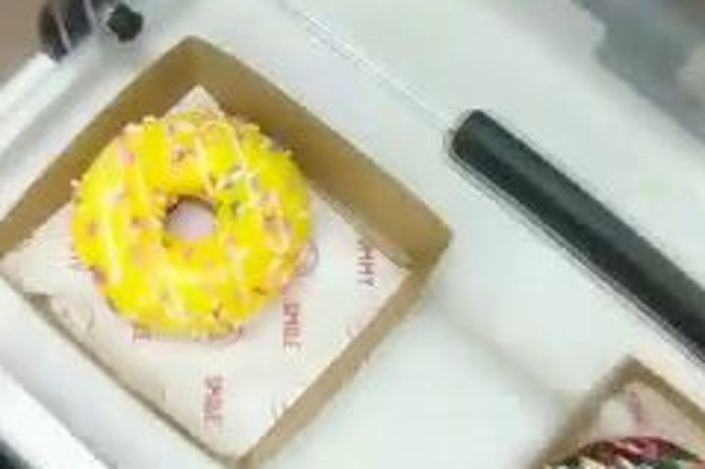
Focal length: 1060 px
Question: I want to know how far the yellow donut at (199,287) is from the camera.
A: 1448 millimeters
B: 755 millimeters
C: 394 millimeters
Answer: C

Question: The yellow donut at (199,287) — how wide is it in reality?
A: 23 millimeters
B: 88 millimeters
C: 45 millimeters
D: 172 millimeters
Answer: B

